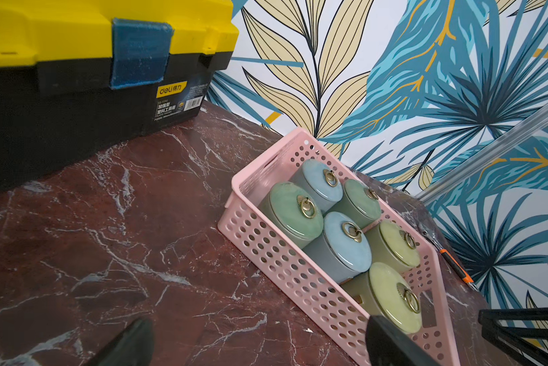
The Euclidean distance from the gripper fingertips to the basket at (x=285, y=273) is 19.0 centimeters.
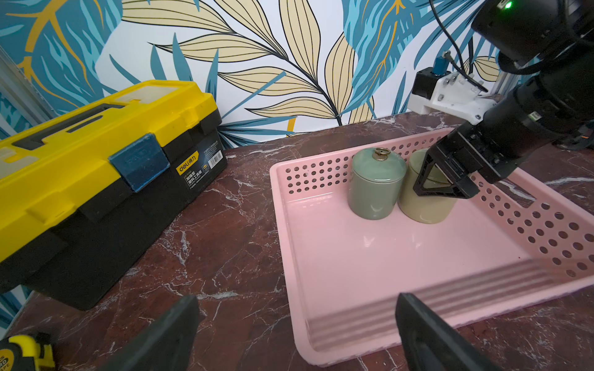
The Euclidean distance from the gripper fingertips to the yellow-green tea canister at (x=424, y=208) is 29.5 centimeters.
